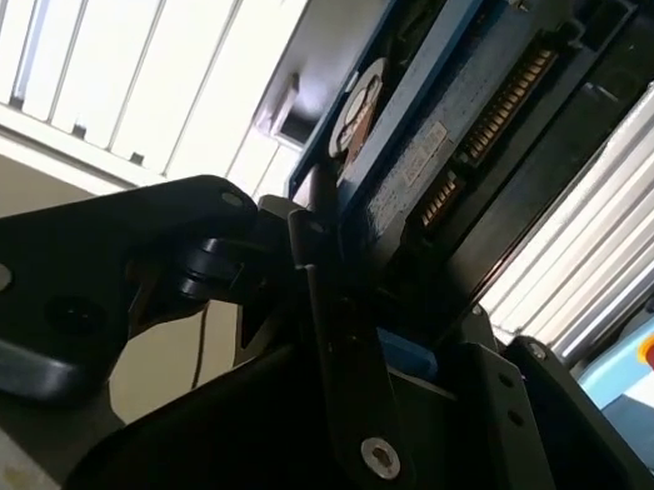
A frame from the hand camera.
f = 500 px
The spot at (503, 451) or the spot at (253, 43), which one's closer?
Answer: The spot at (503, 451) is closer.
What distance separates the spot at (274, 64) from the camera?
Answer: The depth is 32.6 cm.
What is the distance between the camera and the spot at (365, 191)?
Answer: 14.2 cm or so.
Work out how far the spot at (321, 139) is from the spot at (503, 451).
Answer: Looks like 15.4 cm.
